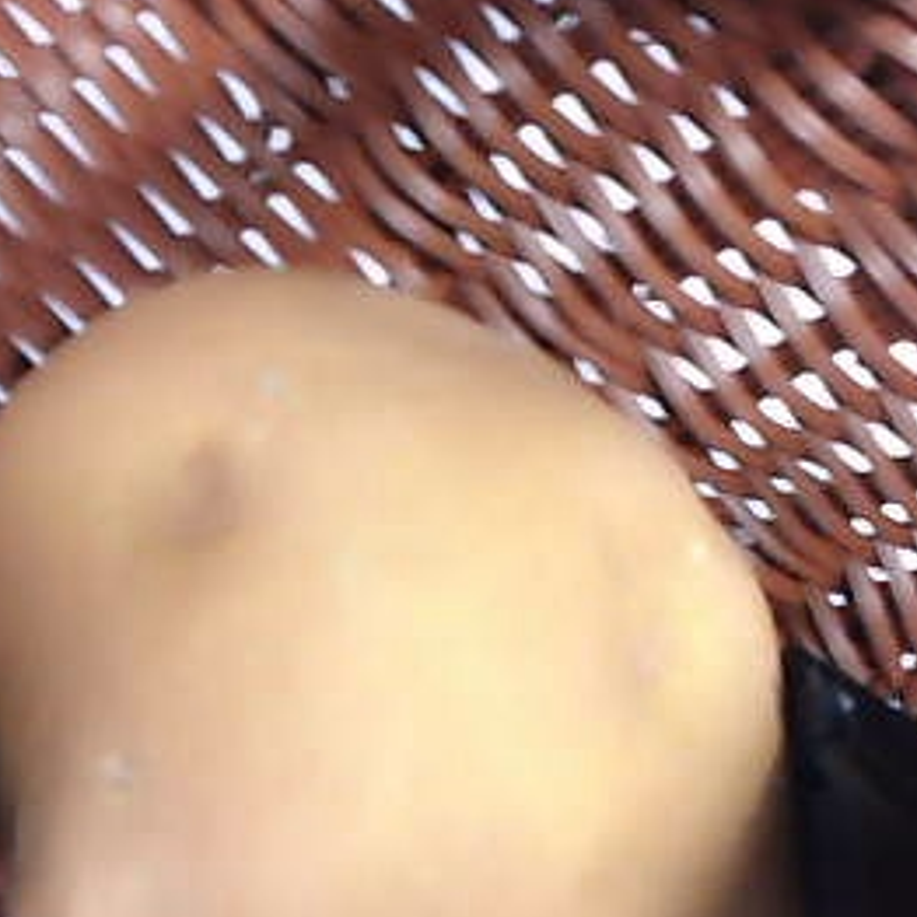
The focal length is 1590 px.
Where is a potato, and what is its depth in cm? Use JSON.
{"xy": [369, 656], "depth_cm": 10.6}
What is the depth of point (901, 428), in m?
0.202
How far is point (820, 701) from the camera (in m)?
0.120
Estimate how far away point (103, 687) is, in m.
0.111
